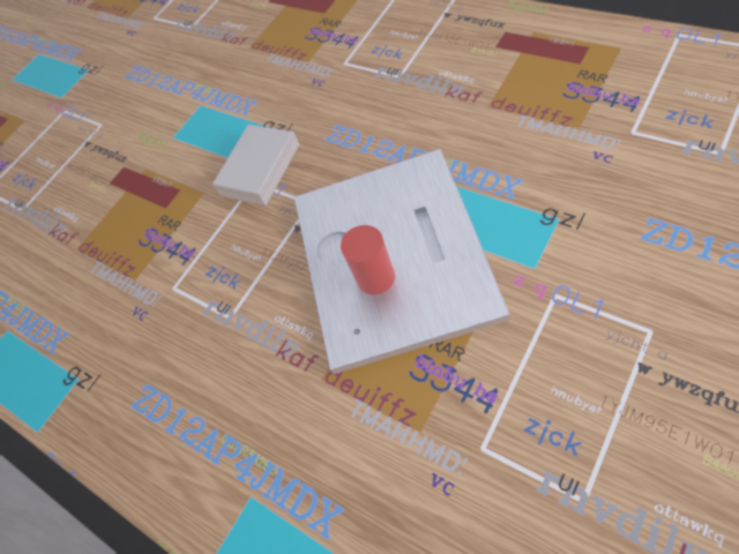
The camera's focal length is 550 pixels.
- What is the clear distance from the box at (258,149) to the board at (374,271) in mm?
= 26
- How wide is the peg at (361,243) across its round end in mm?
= 28
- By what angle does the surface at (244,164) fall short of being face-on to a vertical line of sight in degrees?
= 0
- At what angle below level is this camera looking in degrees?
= 58
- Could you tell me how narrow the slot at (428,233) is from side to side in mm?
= 9
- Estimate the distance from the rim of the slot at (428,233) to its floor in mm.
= 6
